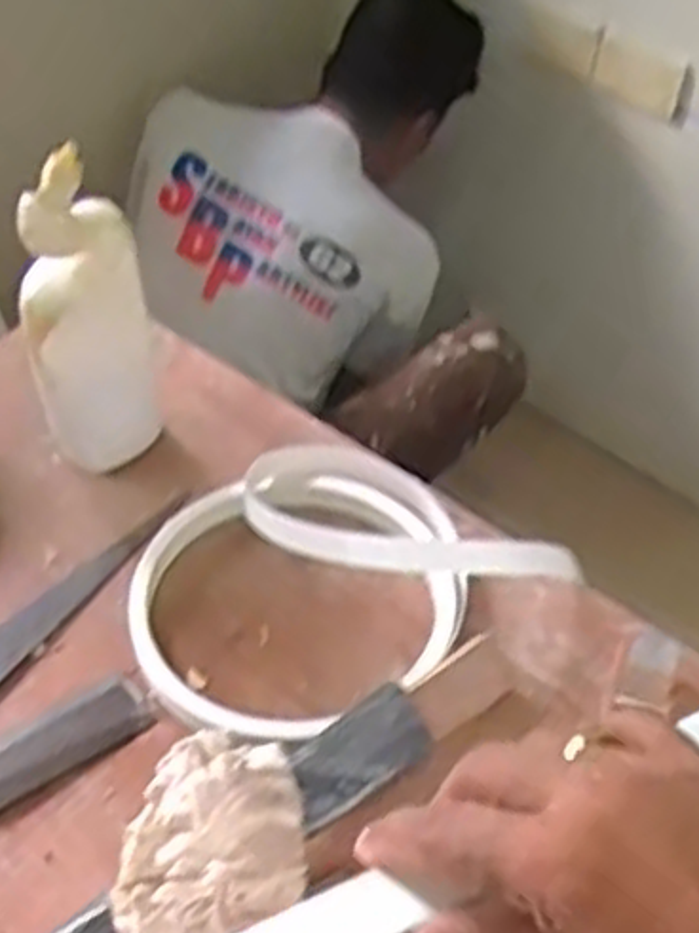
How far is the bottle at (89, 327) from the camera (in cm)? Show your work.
Endpoints: (52, 151), (112, 469)
Real span ≈ 23.4 cm
Span in pixels = √((112 − 52)² + (469 − 151)²) = 324 px
Focal length ≈ 1220 px
Depth = focal length × real span / span in pixels = 1220 × 23.4 / 324 = 88.1 cm
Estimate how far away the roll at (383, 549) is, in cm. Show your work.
Endpoints: (128, 630), (582, 580)
Real span ≈ 32.4 cm
Span in pixels = √((582 − 128)² + (630 − 580)²) = 457 px
Depth = focal length × real span / span in pixels = 1220 × 32.4 / 457 = 86.5 cm
